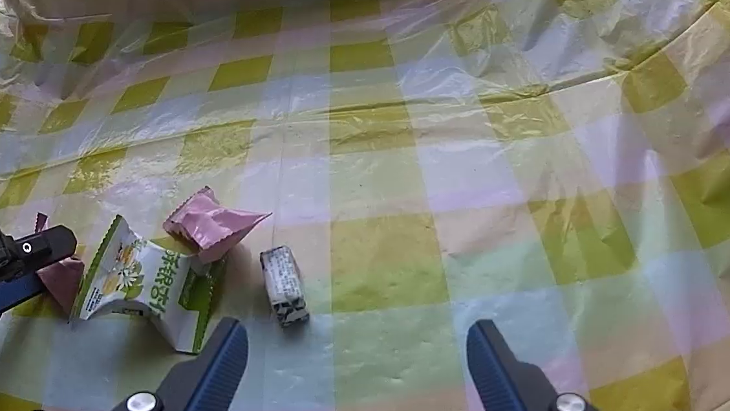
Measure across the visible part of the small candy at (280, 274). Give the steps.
True span ~ 3.8 cm
Edge pixels: (274, 247), (293, 324)
Apparent span = sqrt((293 - 274)**2 + (324 - 247)**2) = 79 px
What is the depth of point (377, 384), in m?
0.16
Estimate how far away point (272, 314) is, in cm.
18.5
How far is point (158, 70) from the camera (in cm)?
37.4
